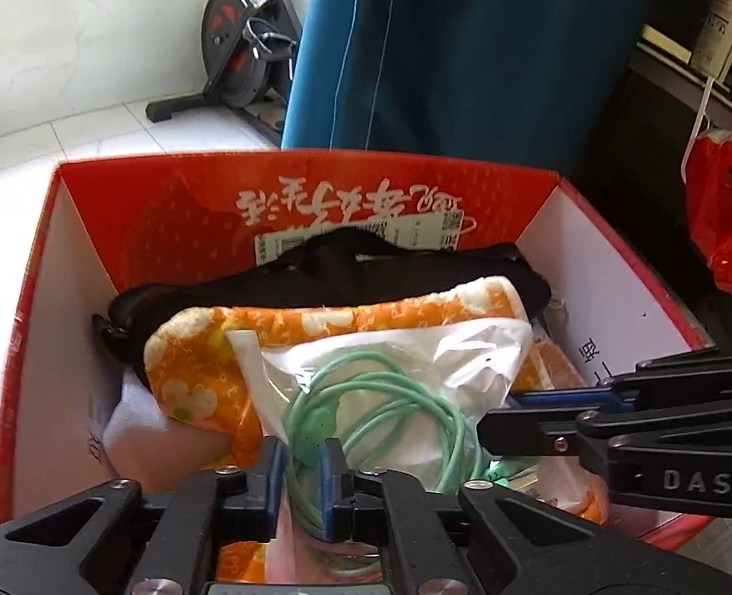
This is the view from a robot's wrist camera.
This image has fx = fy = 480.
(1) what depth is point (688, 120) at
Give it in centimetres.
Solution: 46.0 centimetres
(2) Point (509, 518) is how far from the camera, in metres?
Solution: 0.089 metres
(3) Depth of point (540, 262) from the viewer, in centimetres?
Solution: 31.7 centimetres
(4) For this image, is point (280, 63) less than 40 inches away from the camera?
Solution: no
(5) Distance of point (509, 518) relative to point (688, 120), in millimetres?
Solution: 579 millimetres
